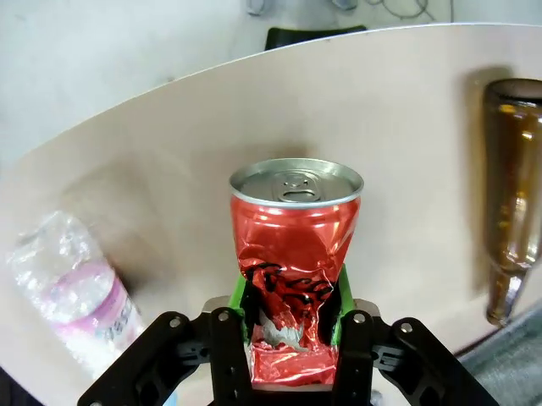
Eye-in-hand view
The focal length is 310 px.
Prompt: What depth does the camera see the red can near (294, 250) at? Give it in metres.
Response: 0.109 metres

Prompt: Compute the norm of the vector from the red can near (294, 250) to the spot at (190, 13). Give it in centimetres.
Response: 86.8 centimetres

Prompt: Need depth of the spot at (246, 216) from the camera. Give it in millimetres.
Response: 109 millimetres

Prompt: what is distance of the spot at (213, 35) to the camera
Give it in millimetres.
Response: 756 millimetres

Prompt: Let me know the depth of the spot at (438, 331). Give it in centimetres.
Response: 24.3 centimetres

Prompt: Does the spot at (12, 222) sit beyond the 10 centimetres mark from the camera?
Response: yes

